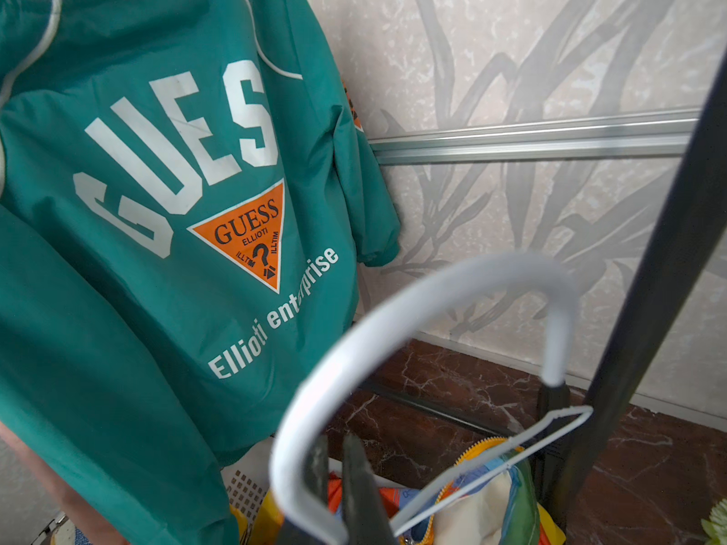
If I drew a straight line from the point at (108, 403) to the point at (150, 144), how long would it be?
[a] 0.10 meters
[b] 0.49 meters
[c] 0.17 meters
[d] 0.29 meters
[c]
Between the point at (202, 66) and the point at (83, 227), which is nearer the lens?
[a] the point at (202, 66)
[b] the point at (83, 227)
[b]
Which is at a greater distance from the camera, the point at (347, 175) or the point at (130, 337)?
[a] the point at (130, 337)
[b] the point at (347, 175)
[b]
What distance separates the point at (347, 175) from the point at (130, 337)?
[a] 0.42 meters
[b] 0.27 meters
[b]
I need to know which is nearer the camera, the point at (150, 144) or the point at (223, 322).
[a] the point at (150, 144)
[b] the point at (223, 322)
[a]
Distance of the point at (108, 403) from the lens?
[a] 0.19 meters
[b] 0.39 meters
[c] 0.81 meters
[a]
